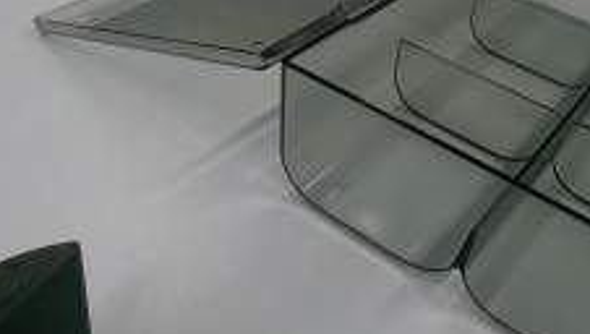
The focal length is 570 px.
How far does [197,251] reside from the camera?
0.526 ft

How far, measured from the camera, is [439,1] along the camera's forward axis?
20.9 centimetres

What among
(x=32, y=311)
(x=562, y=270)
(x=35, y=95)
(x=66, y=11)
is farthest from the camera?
(x=66, y=11)

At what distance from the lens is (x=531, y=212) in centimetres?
11.9

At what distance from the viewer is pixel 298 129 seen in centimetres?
15.7

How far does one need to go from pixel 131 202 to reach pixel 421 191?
87 mm

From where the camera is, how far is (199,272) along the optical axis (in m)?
0.15

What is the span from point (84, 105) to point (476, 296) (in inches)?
5.75

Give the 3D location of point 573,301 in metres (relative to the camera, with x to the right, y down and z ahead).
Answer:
(0.064, 0.031, 0.125)

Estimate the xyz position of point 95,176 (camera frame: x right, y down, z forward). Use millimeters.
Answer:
(-62, 3, 180)

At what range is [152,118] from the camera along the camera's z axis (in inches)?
7.92

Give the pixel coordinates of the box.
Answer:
[544,134]

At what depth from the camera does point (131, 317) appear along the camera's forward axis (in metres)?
0.14

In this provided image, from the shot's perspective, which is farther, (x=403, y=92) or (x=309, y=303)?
(x=403, y=92)

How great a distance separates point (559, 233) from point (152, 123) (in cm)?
13.6

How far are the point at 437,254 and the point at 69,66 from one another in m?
0.15

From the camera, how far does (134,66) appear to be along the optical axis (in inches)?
8.77
